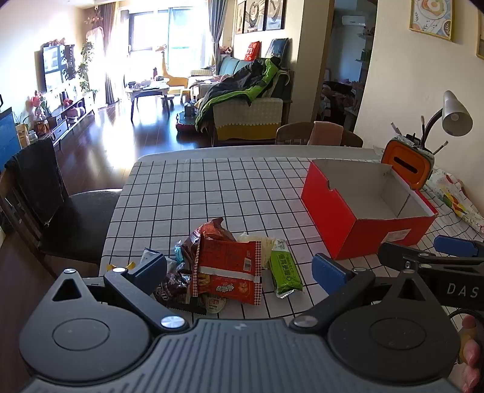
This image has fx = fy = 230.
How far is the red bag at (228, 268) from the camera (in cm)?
34.1
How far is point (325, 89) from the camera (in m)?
3.333
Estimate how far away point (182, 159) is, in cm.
66.6
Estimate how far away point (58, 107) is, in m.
2.322
